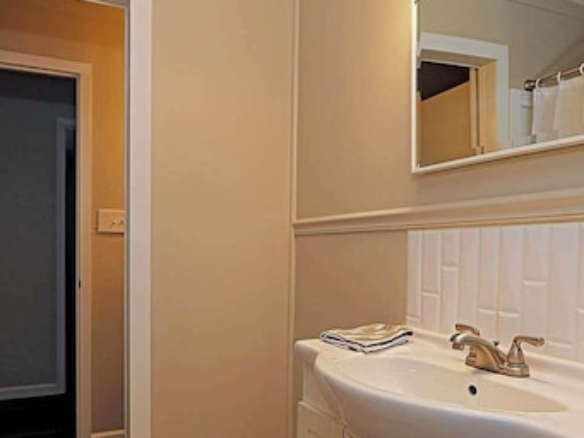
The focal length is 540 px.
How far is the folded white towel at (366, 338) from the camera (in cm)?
144.8
